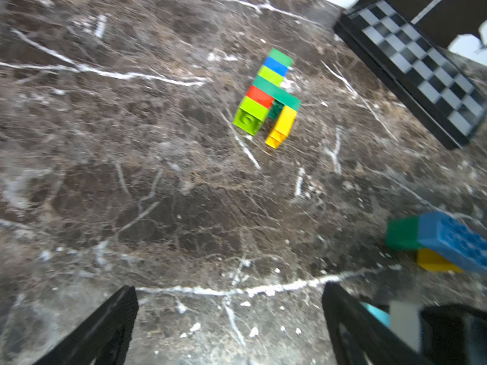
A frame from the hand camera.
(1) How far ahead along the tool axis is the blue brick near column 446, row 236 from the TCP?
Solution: 9 cm.
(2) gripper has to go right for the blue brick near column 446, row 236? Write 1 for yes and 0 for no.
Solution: 1
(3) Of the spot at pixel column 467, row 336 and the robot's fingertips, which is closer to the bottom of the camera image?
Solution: The spot at pixel column 467, row 336.
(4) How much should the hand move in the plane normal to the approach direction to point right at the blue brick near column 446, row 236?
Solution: 21 cm right, then 5 cm down.
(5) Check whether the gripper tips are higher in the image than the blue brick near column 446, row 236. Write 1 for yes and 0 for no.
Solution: 0.
